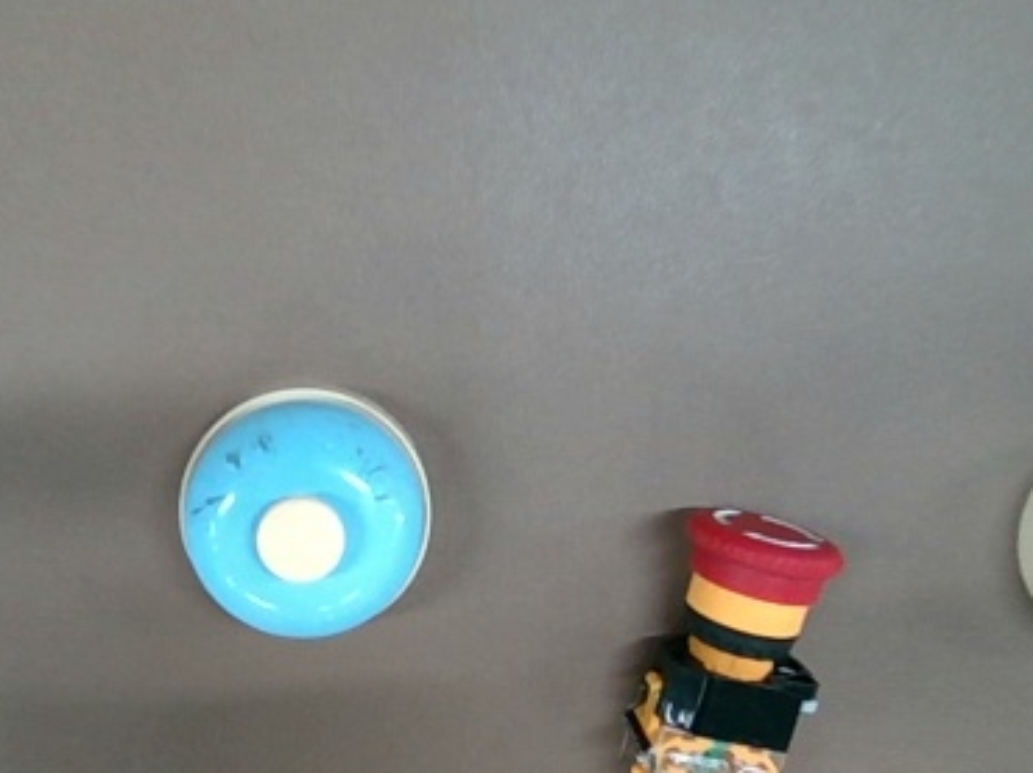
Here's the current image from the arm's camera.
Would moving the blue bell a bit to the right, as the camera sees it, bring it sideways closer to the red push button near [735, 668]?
yes
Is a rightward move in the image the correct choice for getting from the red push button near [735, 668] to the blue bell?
no
